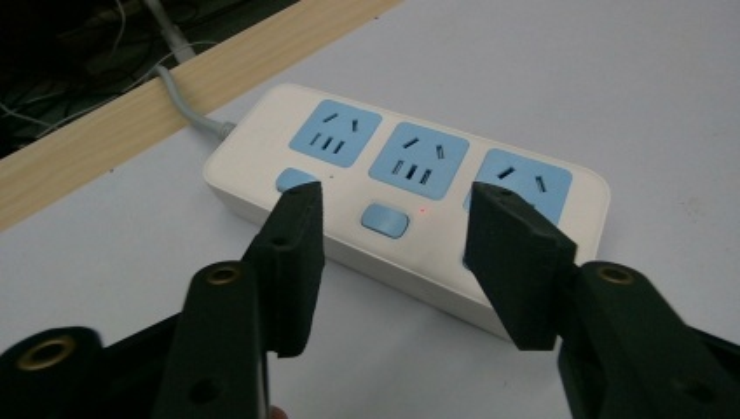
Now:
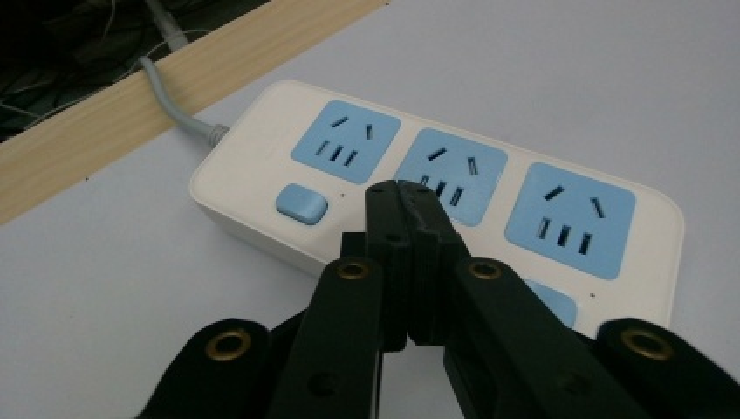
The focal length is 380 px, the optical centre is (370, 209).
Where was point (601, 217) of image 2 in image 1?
[543, 191]
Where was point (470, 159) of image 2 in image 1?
[438, 147]
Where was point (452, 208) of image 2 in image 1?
[421, 186]
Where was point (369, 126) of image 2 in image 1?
[355, 121]
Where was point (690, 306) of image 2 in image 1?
hidden
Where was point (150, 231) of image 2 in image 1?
[168, 213]
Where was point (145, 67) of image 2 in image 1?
[161, 74]
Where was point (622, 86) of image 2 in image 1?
[579, 87]
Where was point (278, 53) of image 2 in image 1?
[279, 61]
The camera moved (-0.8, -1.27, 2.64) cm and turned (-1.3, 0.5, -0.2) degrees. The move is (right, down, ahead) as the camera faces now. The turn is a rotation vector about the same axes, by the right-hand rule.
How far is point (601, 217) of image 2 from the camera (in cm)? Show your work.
In image 1: (543, 191)
Lens distortion: small
Corrected for the turn = (543, 191) rotated by (1.3, -0.5, 0.2) degrees = (539, 183)
Shift in x = 539 - 601 = -62 px
Pixels from centre = 539 - 370 = 169 px
Depth = (focal length · move right - pixels from centre · move ahead) / shift = (380 · (-0.8) - 169 · 2.64) / (-62) = (-304 - 446.16) / (-62) = -750.16 / (-62) = 12.1 cm
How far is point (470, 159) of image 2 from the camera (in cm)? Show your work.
In image 1: (438, 147)
Lens distortion: small
Corrected for the turn = (438, 147) rotated by (1.3, -0.5, 0.2) degrees = (435, 138)
Shift in x = 435 - 470 = -35 px
Pixels from centre = 435 - 370 = 65 px
Depth = (focal length · move right - pixels from centre · move ahead) / shift = (380 · (-0.8) - 65 · 2.64) / (-35) = (-304 - 171.6) / (-35) = -475.6 / (-35) = 13.6 cm
